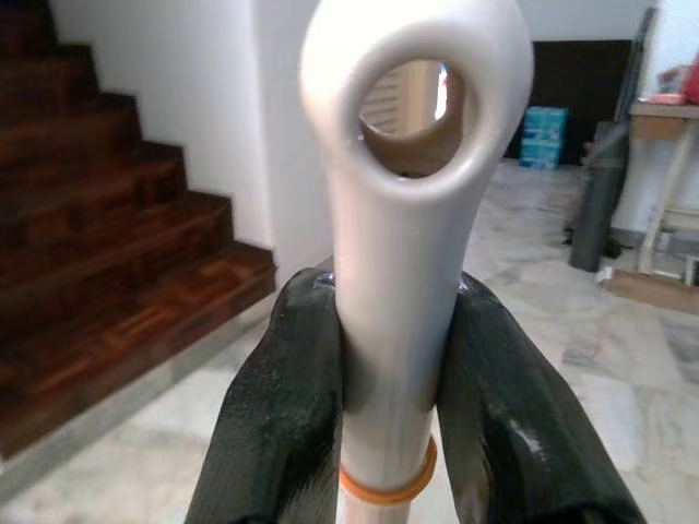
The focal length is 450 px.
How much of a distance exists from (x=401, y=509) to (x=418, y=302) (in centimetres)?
6.5

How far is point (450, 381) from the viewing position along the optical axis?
7.6 cm

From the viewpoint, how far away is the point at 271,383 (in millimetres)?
64

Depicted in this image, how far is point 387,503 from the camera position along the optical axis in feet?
0.336

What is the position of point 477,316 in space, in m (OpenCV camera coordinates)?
(0.021, 0.009, 0.075)

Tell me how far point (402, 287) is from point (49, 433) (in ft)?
3.772

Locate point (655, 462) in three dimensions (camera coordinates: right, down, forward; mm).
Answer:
(679, 456, 998)

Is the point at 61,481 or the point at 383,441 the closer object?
the point at 383,441

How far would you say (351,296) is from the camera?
0.233 feet

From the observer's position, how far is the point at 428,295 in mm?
68

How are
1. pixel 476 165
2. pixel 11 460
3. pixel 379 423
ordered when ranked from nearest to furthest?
pixel 476 165 < pixel 379 423 < pixel 11 460

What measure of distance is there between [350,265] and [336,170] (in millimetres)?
14

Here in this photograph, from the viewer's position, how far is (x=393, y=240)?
62mm

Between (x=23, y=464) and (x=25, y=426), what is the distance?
0.277ft

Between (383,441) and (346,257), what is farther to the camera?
(383,441)

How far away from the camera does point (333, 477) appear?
2.57 inches

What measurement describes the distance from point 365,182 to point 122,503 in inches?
43.07

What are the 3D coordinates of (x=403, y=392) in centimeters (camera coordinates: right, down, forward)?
(0.9, 2.4, 8.1)

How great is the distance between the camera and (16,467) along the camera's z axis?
0.902 m

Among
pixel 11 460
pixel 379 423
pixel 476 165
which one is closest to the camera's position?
pixel 476 165

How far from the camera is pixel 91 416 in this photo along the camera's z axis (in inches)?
39.45

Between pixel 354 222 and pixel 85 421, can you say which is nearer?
pixel 354 222
